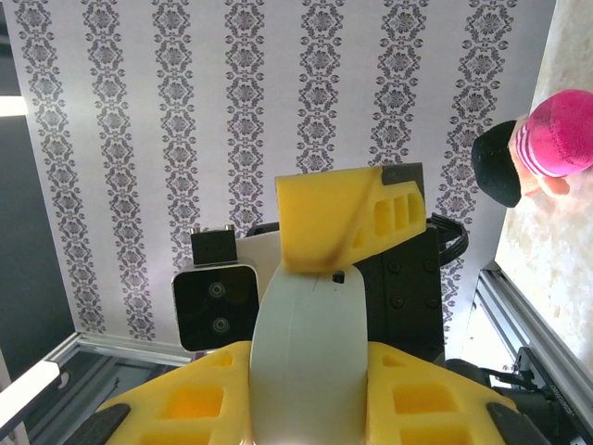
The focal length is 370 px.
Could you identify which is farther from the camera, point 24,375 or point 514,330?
point 24,375

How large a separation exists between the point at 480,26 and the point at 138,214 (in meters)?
0.729

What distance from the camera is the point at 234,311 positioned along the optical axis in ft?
0.588

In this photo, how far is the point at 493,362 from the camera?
617mm

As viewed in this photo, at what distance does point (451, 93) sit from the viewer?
2.025 feet

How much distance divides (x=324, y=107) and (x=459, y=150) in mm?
251

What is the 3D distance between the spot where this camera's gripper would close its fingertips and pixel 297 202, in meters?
0.043

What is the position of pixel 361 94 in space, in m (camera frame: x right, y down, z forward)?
(0.115, -0.233, 0.641)

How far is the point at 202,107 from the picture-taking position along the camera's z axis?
0.687 meters

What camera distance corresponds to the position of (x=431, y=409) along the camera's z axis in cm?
6.1

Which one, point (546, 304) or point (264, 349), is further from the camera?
point (546, 304)

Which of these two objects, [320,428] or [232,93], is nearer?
[320,428]

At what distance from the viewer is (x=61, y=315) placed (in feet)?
8.731

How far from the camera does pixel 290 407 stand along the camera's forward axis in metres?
0.079

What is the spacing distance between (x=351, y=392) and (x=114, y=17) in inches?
31.02

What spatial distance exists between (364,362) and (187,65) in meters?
0.703

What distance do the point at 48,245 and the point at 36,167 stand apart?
1998 mm

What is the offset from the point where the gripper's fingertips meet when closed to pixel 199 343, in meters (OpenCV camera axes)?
(-0.048, 0.022, 0.086)

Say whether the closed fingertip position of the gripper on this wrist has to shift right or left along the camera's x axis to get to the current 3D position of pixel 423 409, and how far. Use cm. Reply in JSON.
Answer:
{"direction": "right", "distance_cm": 2.1}

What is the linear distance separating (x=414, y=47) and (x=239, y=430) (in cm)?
66.9

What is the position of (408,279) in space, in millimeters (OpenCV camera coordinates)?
(49, 23, 161)

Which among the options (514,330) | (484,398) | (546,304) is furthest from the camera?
(514,330)

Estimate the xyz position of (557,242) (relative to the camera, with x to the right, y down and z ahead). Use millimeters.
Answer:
(328, 20, 454)

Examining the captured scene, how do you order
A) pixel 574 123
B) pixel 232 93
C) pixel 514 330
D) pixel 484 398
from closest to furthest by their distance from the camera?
pixel 484 398 < pixel 574 123 < pixel 514 330 < pixel 232 93

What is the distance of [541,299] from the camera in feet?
1.568

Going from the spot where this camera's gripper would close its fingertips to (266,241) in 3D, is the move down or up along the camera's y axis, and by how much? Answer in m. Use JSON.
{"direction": "up", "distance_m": 0.027}

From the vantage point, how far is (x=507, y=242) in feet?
1.961
